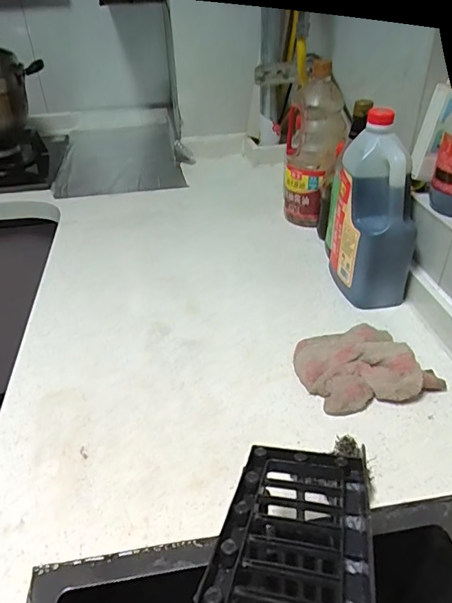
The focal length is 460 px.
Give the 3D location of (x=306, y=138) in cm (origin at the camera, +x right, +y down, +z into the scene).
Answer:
(15.2, -30.9, 86.5)

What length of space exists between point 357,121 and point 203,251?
1.096 feet

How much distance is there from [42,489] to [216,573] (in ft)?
0.86

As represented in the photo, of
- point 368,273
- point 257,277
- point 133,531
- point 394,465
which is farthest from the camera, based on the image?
point 257,277

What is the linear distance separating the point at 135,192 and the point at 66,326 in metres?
0.52

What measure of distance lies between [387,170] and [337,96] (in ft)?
0.92

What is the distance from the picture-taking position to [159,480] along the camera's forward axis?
45.9 centimetres

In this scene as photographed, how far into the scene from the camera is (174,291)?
28.67 inches

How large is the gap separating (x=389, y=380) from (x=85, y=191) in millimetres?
884

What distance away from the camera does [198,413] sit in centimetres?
52.3

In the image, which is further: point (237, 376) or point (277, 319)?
point (277, 319)

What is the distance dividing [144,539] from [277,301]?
39.7cm

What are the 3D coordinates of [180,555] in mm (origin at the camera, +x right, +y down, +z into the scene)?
(-40, 223, 402)

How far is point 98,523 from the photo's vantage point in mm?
425

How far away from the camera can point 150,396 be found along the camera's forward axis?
1.785 ft

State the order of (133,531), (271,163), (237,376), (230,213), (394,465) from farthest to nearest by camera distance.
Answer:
(271,163) → (230,213) → (237,376) → (394,465) → (133,531)

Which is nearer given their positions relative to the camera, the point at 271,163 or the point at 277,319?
the point at 277,319

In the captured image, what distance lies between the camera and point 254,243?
87.9cm

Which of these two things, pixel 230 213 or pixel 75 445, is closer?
pixel 75 445

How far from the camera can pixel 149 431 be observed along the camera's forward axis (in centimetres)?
50.8

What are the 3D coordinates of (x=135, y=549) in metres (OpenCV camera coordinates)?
(-0.080, 0.221, 0.407)

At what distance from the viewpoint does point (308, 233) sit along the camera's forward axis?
0.90 metres

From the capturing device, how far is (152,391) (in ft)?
1.80
